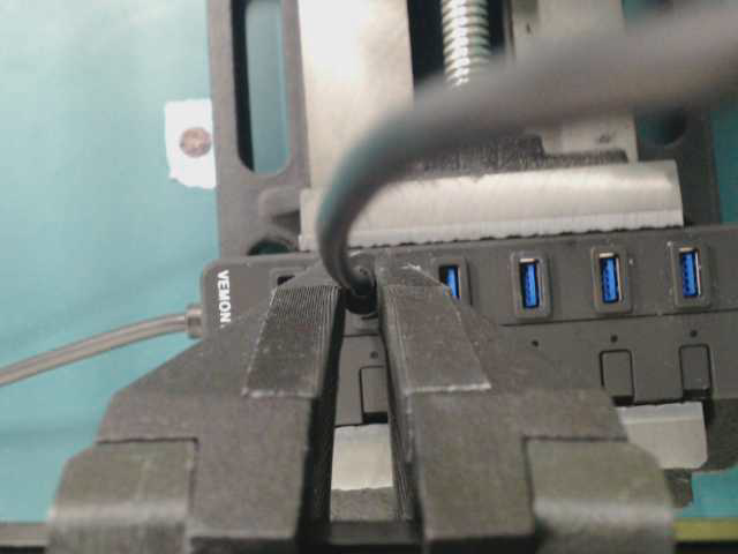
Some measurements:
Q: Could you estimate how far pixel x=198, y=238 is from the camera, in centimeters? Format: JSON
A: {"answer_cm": 25.2}
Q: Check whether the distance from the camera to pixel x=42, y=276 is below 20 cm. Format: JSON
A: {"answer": false}
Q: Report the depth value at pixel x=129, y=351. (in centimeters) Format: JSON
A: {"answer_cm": 25.1}
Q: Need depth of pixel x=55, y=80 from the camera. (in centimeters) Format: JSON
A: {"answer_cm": 25.6}
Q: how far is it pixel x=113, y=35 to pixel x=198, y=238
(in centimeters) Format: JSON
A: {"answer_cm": 7.6}
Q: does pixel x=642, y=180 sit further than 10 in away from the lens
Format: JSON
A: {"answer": false}
